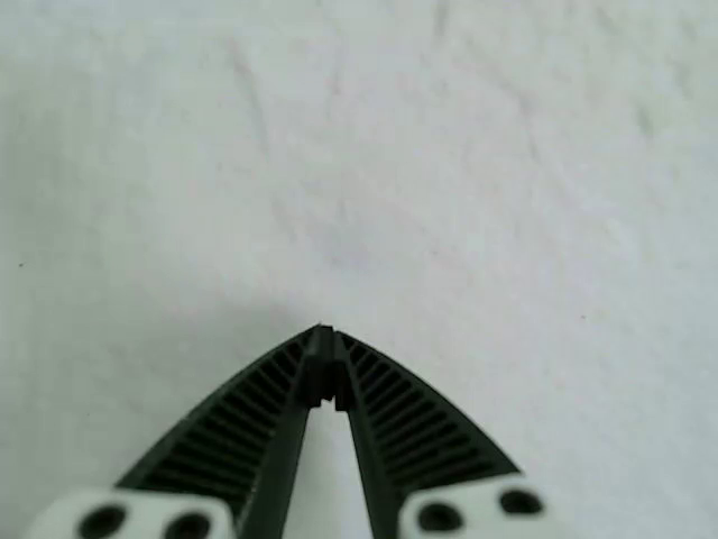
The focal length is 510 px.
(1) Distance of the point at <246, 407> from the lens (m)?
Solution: 0.097 meters
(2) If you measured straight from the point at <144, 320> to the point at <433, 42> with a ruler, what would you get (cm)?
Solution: 11.7 centimeters
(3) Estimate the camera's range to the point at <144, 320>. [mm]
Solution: 142 millimeters
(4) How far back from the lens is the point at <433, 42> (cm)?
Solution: 15.2 centimeters
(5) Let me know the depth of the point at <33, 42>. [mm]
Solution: 157 millimeters
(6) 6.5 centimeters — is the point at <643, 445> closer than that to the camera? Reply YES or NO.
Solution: NO
